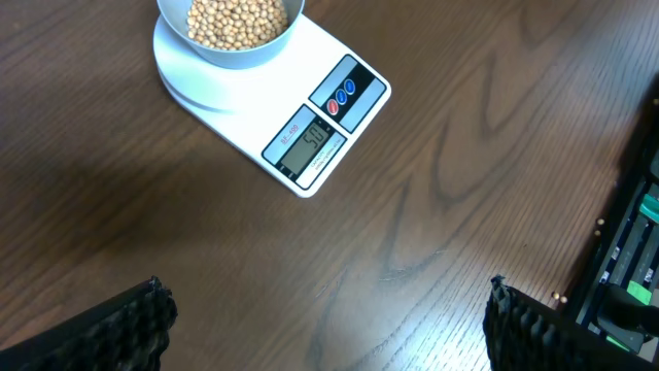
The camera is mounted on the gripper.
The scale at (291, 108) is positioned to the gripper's left.
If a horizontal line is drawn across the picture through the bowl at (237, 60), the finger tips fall below it.
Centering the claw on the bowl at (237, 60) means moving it 80 mm left and 43 mm up.
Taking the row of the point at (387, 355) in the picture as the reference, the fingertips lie above it.
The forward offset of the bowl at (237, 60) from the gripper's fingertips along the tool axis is 228 mm.
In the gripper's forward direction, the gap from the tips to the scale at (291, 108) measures 254 mm.
